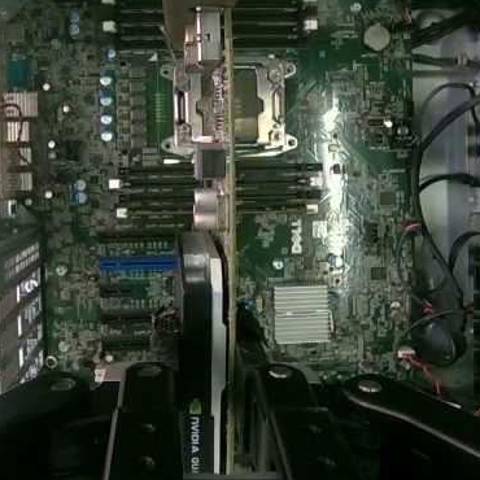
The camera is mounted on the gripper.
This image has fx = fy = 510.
Could you tell me the width of the silver heatsink at (299, 313)?
=> 4.4 cm
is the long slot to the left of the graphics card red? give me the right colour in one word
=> blue
What depth does the camera see the silver heatsink at (299, 313) at?
=> 38.8 cm
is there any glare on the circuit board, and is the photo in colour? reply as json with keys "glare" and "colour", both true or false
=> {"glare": true, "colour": true}
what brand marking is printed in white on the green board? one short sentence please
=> the board has dell printed on it in white letters.
